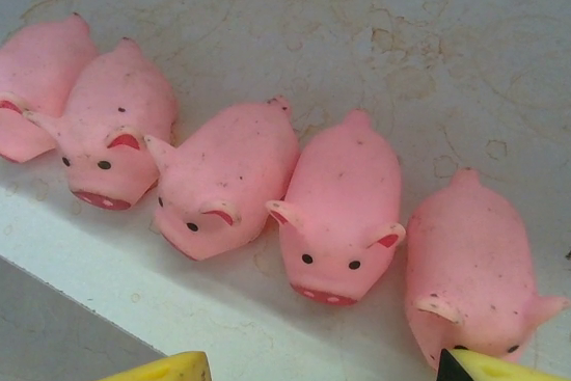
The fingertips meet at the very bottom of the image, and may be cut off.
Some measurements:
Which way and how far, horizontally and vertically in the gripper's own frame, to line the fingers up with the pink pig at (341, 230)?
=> It's 0.4 cm right and 2.8 cm up.
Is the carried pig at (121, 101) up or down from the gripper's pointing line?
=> Move up.
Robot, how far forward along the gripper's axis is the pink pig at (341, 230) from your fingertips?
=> Roughly 1.6 cm ahead of the tips.
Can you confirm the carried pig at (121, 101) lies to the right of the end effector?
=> No
